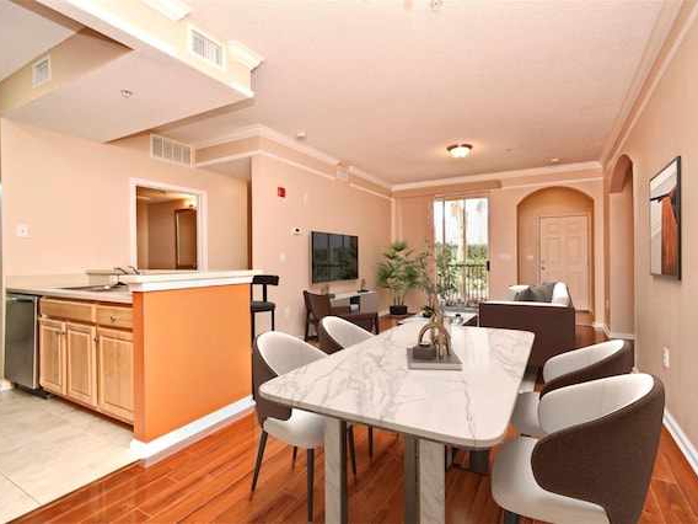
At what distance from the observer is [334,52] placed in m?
2.80

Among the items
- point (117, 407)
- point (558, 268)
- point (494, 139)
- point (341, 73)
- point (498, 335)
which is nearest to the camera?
point (498, 335)

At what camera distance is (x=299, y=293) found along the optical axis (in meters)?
5.21

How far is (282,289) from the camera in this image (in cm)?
489

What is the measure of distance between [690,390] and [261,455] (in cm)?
251

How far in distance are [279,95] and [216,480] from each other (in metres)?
3.25

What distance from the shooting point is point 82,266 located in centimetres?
397

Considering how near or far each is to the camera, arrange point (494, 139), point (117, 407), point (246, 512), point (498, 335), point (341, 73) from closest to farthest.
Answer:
point (246, 512) → point (498, 335) → point (117, 407) → point (341, 73) → point (494, 139)

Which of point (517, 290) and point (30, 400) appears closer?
point (30, 400)

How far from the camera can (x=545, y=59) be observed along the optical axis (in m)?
2.87

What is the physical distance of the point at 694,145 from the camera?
1.93m

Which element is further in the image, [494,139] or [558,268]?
[558,268]

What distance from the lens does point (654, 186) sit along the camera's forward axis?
105 inches

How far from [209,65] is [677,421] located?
4.04 m

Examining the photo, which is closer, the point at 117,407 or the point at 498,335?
the point at 498,335

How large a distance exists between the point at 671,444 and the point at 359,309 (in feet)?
13.9

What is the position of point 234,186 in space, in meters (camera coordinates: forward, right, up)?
(5.59, -1.75, 1.16)

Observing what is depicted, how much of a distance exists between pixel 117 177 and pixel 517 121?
4.71 metres

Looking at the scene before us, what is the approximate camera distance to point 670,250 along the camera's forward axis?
231 centimetres

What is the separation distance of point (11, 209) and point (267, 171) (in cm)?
246

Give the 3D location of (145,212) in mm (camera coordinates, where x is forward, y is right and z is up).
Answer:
(7373, -4052, 995)

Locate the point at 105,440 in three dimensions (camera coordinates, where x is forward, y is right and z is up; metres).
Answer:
(2.39, -1.57, -1.15)

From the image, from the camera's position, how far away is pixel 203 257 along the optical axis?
16.7 ft
